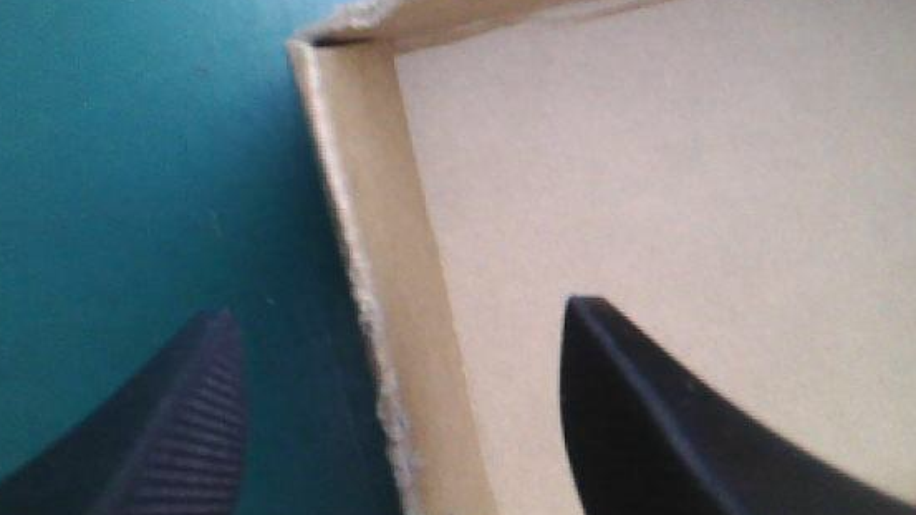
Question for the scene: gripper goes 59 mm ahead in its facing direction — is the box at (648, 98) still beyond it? yes
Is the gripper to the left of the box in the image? yes
